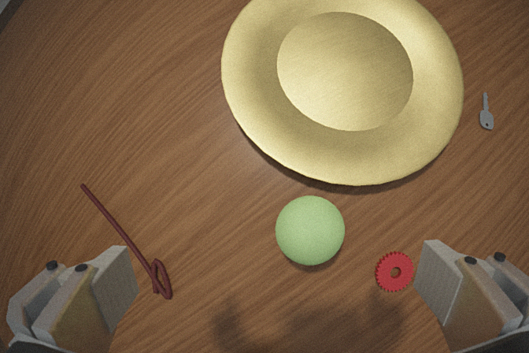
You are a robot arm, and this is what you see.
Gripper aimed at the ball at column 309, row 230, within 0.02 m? No.
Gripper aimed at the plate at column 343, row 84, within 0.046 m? No.
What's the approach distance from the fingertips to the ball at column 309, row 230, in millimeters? 93 mm or so.
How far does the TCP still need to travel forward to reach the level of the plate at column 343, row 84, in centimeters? The plate at column 343, row 84: 17.6 cm.
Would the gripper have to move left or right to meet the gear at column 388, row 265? Pretty sure it's right.
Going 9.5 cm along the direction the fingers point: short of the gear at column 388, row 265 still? Yes.
